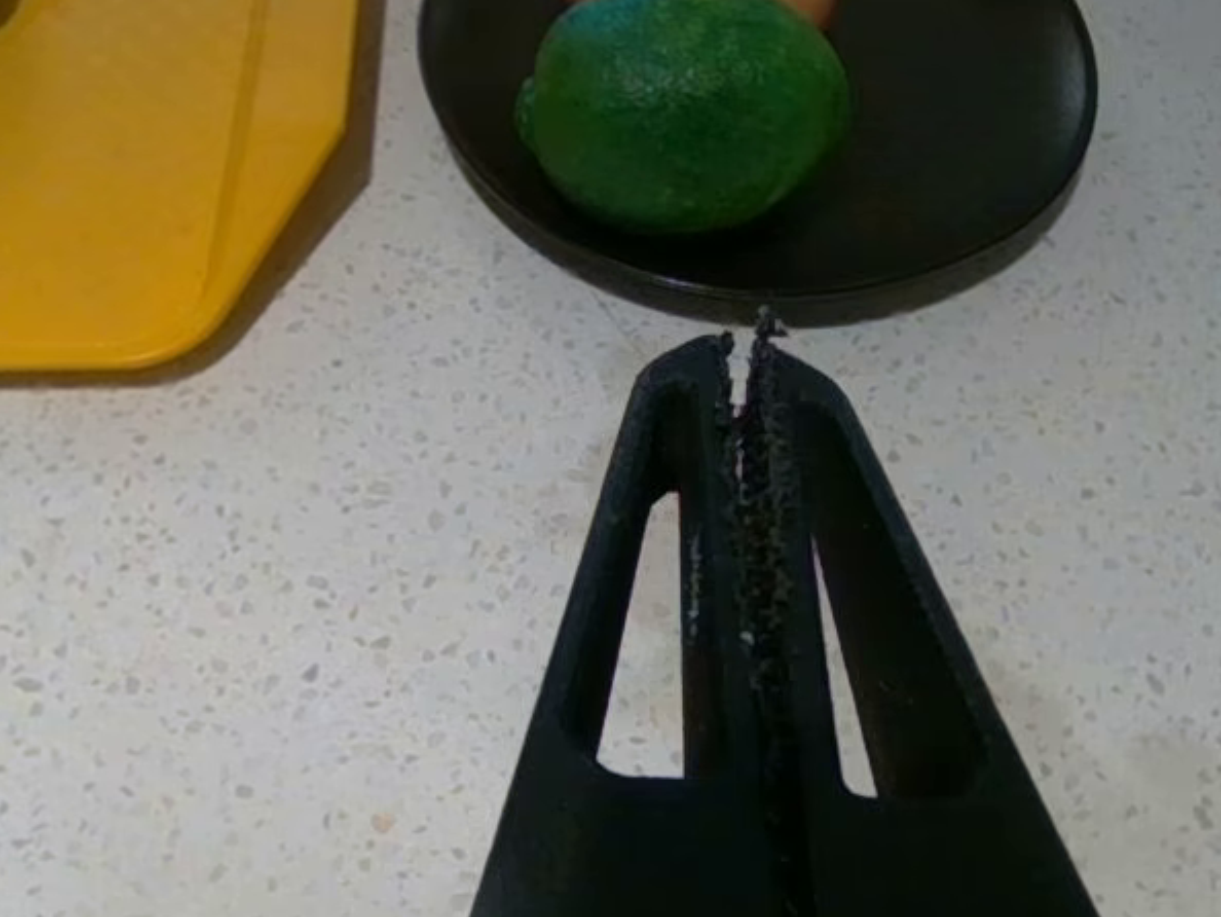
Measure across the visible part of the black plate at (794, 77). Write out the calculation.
Actual size ≈ 19.8 cm
Edges: (419, 51), (1094, 99)
Size in the image = √((1094 − 419)² + (99 − 51)²) = 677 px
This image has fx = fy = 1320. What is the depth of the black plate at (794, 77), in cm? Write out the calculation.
Distance = focal length × actual size / size in the image = 1320 × 19.8 / 677 = 38.6 cm
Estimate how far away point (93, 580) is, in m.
0.310
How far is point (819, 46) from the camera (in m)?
0.331
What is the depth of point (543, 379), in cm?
34.6
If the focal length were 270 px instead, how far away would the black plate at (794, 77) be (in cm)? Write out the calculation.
Distance = focal length × actual size / size in the image = 270 × 19.8 / 677 = 7.9 cm
